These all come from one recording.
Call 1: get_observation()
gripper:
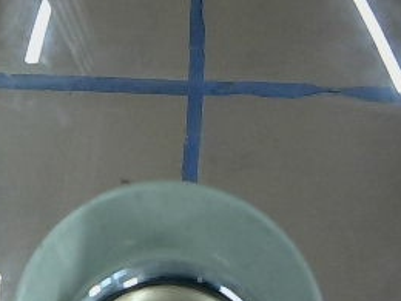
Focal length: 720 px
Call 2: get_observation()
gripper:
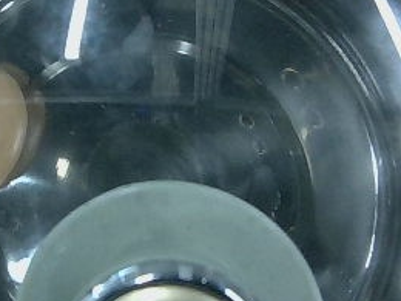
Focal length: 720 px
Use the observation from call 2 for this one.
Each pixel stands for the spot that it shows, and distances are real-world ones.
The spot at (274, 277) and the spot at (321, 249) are 12.8 centimeters apart.
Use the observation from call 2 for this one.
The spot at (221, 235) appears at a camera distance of 16.8 centimeters.
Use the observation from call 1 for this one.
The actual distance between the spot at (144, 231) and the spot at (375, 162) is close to 34.7 centimeters.
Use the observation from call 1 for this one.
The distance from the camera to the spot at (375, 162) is 48.4 centimeters.
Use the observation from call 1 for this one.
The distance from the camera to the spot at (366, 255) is 48.8 centimeters.
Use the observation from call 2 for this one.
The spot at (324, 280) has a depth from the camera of 29.4 centimeters.
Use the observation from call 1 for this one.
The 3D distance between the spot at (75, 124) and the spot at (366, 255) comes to 20.8 centimeters.
